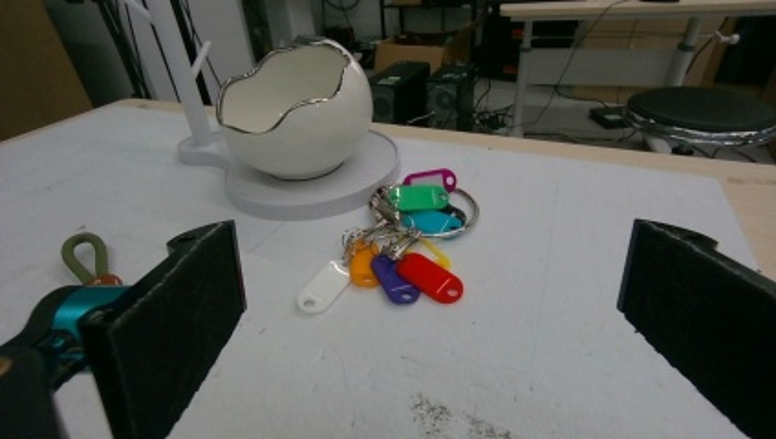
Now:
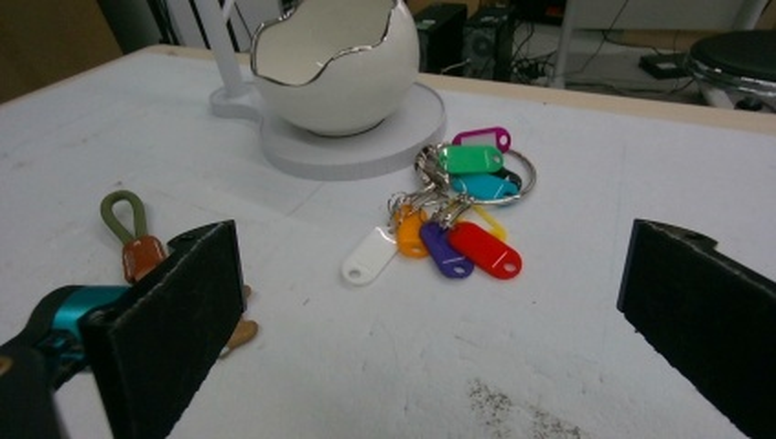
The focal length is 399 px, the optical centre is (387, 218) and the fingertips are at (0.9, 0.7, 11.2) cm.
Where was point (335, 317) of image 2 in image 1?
[289, 344]
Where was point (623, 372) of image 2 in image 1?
[551, 380]
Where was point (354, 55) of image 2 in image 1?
[311, 106]
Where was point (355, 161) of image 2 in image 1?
[314, 202]
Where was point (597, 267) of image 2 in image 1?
[531, 290]
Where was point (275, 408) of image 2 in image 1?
[228, 431]
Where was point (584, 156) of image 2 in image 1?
[523, 193]
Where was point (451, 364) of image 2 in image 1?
[396, 382]
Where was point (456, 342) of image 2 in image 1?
[401, 362]
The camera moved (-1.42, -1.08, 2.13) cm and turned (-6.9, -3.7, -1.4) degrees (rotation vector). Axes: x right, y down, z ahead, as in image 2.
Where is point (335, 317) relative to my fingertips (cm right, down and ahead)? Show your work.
Same point in image 1: (289, 344)
Lens distortion: small
Without the rotation = (289, 344) rotated by (6.9, 3.7, 1.4) degrees = (316, 290)
Parallax in y = 290 - 317 = -27 px
Pixels from centre = 290 - 218 = 72 px
Depth = (focal length × move down - pixels from centre × move ahead) / parallax = (399 × (-1.08) - 72 × 2.13) / (-27) = (-430.92 - 153.36) / (-27) = -584.28 / (-27) = 21.6 cm
Right of the camera = (x - centre x) × depth / focal length = (335 - 387) × 21.6 / 399 = -2.8 cm
Down from the camera = (y - centre y) × depth / focal length = (317 - 218) × 21.6 / 399 = 5.4 cm
Offset = (right, down, depth) - fingertips = (-2.8, 5.4, 21.6) - (0.9, 0.7, 11.2) = (-3.7, 4.7, 10.4) cm
Between the fingers? no
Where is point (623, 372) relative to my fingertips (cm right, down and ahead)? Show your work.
Same point in image 1: (551, 380)
Lens distortion: small
Without the rotation = (551, 380) rotated by (6.9, 3.7, 1.4) degrees = (571, 334)
Parallax in x = 571 - 623 = -52 px
Pixels from centre = 571 - 387 = 184 px
Depth = (focal length × move right - pixels from centre × move ahead) / parallax = (399 × (-1.42) - 184 × 2.13) / (-52) = (-566.58 - 391.92) / (-52) = -958.5 / (-52) = 18.4 cm
Right of the camera ≈ 11.0 cm
Down from the camera ≈ 7.2 cm
Offset = (right, down, depth) - fingertips = (11.0, 7.2, 18.4) - (0.9, 0.7, 11.2) = (10.1, 6.5, 7.2) cm
Between the fingers? no
